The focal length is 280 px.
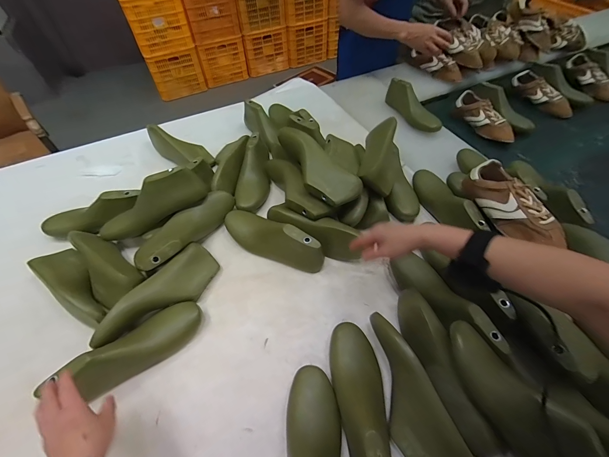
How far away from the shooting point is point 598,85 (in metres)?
1.196

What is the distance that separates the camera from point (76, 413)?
0.356 m

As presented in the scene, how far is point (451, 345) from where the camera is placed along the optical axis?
453 millimetres

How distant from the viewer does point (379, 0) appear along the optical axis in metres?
1.006

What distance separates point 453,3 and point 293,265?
1189mm

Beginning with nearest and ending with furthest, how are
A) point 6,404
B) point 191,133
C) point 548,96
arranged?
point 6,404 < point 191,133 < point 548,96

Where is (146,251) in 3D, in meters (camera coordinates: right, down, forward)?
(-0.329, 0.048, 0.593)

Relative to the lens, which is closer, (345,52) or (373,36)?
(373,36)

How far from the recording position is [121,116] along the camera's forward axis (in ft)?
6.425

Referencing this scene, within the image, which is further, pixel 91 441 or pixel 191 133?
pixel 191 133

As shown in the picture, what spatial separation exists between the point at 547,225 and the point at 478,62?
86.8 centimetres

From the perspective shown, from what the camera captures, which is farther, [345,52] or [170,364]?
[345,52]

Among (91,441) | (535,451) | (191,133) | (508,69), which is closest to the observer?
(91,441)

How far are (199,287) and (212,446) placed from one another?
270 mm

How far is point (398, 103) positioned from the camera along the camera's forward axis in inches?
38.40

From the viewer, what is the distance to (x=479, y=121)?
97.6 cm

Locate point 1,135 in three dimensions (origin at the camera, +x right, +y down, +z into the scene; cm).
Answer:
(-161.0, -49.2, 150.9)

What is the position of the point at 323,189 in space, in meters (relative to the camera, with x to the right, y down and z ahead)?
(0.039, -0.081, 0.601)

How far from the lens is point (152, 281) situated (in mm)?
540

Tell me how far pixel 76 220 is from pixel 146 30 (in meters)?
2.212

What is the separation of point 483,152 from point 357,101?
46.9 cm

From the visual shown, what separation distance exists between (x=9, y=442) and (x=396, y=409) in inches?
26.03

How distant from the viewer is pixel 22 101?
55.76 inches
